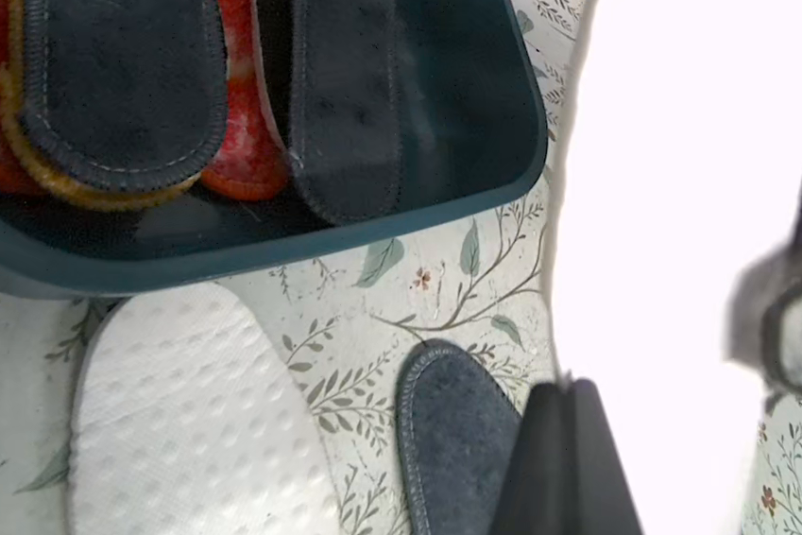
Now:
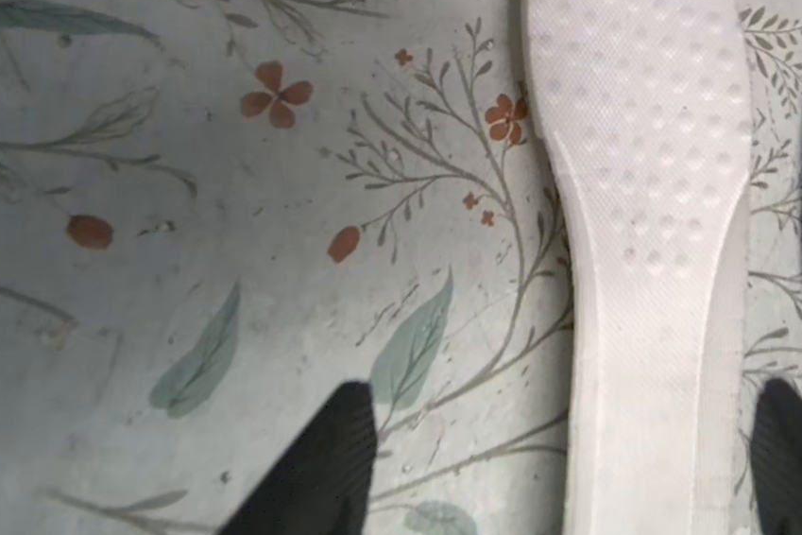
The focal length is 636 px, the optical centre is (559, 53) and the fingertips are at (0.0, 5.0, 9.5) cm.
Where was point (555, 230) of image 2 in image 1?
out of view
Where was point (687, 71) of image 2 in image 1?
[265, 478]
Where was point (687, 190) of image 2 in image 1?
out of view
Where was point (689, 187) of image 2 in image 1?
out of view
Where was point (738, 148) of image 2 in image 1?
[326, 525]
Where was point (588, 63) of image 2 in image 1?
out of view
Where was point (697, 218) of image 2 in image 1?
out of view
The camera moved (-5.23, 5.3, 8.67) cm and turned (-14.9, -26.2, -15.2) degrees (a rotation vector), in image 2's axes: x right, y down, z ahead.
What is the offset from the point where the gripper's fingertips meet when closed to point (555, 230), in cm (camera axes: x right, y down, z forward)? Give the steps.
Match in image 1: out of view, so can't triangulate
Depth by eye ~ 17.5 cm
Right of the camera ~ -0.1 cm
Down from the camera ~ 4.5 cm
From the fingertips = (right, down, depth) - fingertips = (-0.1, 4.5, 17.5) - (0.0, 5.0, 9.5) = (-0.1, -0.5, 8.0) cm
Between the fingers? no
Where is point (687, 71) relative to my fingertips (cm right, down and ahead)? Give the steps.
Match in image 1: (265, 478)
Lens distortion: small
Without the rotation = (265, 478) rotated by (14.9, 26.2, 15.2) degrees = (527, 203)
Shift in x = 527 - 687 = -160 px
Pixels from centre = 527 - 559 = -32 px
Depth = (focal length * move right - pixels from centre * move ahead) / shift = (636 * (-5.23) - (-32) * 8.67) / (-160) = (-3326.28 - (-277.44)) / (-160) = -3048.84 / (-160) = 19.1 cm
Right of the camera = (x - centre x) * depth / focal length = (687 - 559) * 19.1 / 636 = 3.8 cm
Down from the camera = (y - centre y) * depth / focal length = (71 - 53) * 19.1 / 636 = 0.5 cm
From the fingertips = (right, down, depth) - fingertips = (3.8, 0.5, 19.1) - (0.0, 5.0, 9.5) = (3.8, -4.5, 9.6) cm
Between the fingers? no
